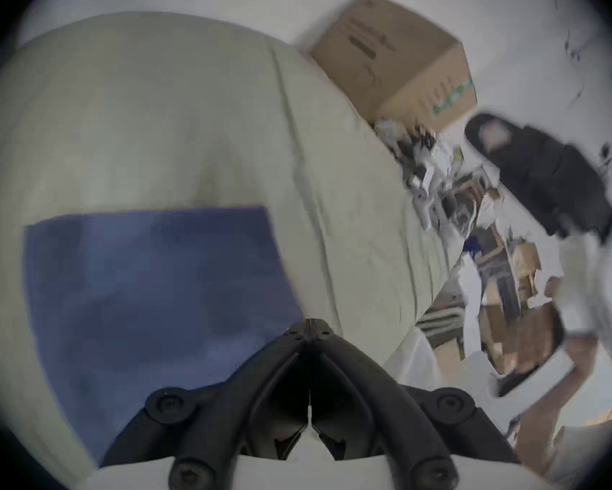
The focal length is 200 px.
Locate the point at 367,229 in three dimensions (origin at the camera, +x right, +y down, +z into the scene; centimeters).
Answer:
(10.2, -2.6, 33.0)

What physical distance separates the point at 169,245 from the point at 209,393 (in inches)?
5.18

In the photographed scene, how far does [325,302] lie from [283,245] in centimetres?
7.9

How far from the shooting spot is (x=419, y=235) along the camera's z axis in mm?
468

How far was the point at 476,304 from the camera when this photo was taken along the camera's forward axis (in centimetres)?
73.8

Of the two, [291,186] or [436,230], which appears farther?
[436,230]

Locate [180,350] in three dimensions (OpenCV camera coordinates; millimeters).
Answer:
(-94, 79, 121)

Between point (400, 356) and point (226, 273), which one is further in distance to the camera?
point (400, 356)

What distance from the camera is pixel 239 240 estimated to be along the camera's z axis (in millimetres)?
188

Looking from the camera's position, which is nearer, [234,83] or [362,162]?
[234,83]

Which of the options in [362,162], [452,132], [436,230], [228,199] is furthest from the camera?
[452,132]

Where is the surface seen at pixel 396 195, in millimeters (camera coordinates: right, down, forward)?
(235, -127, 484)

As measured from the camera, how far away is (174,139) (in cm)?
17.8

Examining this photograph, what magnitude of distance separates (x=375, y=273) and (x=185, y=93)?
0.393 metres

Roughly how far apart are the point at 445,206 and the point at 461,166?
90.80 inches

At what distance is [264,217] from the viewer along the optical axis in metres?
0.215

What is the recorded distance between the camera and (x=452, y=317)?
694 millimetres

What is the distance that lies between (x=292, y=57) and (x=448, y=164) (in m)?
0.707

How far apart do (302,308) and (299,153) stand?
0.749ft

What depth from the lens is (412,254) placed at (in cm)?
40.1

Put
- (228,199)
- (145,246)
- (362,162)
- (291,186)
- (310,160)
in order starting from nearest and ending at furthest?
(145,246), (228,199), (291,186), (310,160), (362,162)

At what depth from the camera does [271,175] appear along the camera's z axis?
9.66 inches

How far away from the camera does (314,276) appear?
225 mm
